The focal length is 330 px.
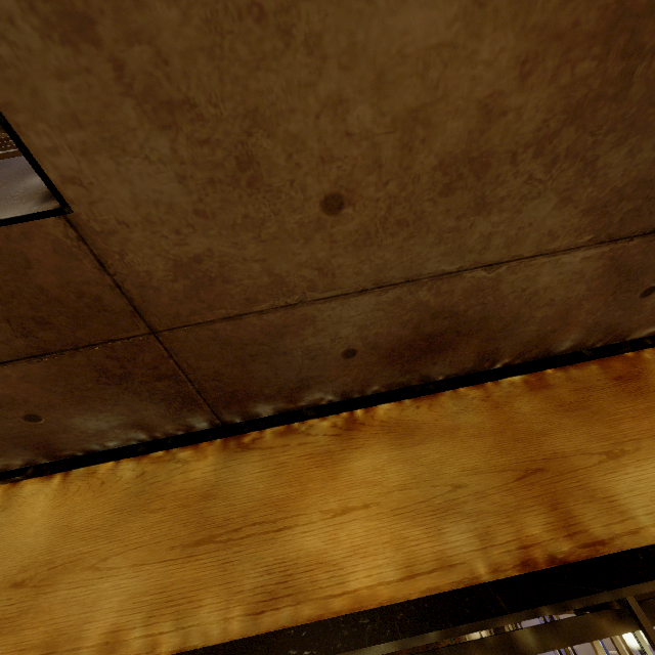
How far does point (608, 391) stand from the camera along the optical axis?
69.7 inches

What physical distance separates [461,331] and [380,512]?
36.6 inches

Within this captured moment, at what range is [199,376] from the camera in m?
1.50

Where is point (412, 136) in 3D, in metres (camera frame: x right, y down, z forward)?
(0.24, -0.53, 0.91)

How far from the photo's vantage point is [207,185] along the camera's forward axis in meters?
0.92

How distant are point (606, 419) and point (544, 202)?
4.08ft

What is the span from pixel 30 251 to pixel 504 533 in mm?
2016

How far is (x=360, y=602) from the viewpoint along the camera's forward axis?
130 cm

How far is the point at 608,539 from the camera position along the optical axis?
134cm

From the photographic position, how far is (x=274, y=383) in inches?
64.5

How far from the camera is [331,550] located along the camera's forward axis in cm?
143

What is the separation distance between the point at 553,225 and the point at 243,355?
1335 millimetres

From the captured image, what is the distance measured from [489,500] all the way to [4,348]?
2070 mm

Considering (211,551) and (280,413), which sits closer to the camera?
(211,551)

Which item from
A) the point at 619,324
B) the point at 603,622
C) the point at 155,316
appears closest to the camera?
the point at 155,316

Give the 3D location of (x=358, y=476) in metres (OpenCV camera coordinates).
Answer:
(0.15, 0.74, 1.62)

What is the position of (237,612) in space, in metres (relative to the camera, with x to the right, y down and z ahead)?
(-0.36, 1.15, 1.32)

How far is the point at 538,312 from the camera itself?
158cm

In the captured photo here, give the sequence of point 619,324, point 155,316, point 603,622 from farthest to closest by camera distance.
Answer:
point 619,324 > point 603,622 > point 155,316

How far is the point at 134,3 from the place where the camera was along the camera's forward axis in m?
0.65

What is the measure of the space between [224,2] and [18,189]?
87 centimetres

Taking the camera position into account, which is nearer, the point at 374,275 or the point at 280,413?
the point at 374,275

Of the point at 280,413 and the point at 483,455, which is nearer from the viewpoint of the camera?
the point at 483,455
